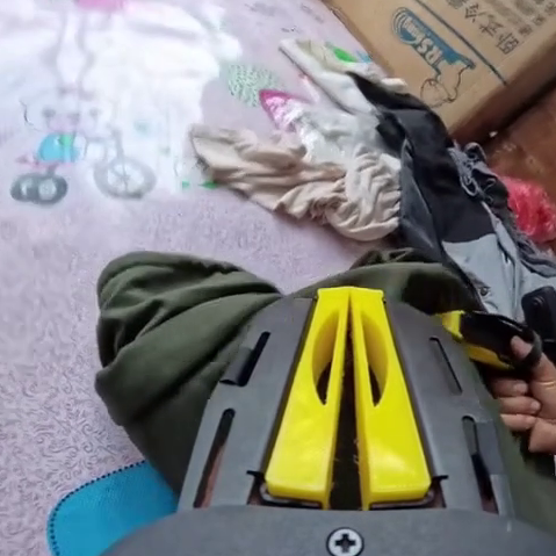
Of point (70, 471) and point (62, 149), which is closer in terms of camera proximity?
point (70, 471)

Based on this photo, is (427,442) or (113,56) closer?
(427,442)

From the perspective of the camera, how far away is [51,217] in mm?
251

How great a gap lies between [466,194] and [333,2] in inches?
49.07

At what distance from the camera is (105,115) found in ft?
1.091

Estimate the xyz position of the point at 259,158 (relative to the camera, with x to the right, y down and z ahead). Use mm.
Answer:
(-26, -146, 389)

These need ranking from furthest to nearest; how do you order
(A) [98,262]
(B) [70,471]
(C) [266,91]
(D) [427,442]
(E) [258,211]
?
(C) [266,91], (E) [258,211], (A) [98,262], (B) [70,471], (D) [427,442]

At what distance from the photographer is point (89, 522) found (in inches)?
5.94

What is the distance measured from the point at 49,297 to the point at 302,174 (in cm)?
31.6

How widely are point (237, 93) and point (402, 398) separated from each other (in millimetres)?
520

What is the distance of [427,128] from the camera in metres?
0.585

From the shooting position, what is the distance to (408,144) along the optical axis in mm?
539

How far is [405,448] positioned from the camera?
62mm

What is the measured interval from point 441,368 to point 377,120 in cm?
64.2

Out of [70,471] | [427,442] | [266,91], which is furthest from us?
[266,91]

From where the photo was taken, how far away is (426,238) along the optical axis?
0.464 m

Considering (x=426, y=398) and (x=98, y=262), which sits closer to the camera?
(x=426, y=398)

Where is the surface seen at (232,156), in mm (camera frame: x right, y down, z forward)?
(-58, -146, 381)

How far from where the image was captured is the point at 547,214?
2.302 ft

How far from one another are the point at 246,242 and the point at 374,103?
0.519 metres

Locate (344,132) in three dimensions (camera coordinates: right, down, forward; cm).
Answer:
(10.5, -24.9, 52.0)

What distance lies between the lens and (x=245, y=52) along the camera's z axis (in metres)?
0.560

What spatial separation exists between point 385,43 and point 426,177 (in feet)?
2.626
